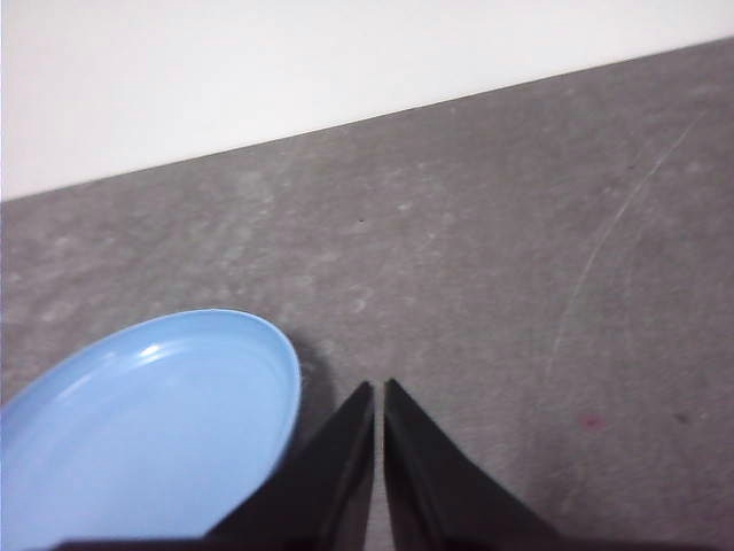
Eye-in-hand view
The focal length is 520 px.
depth to the spot at pixel (139,374) = 0.341 m
estimated 3D distance, the spot at pixel (410,426) to the spot at pixel (491,84) = 0.650 m
3D dist the spot at pixel (139,374) to the spot at pixel (327,470) = 0.300 m
distance from the spot at pixel (134,385) to the spot at pixel (207,370) = 0.049 m
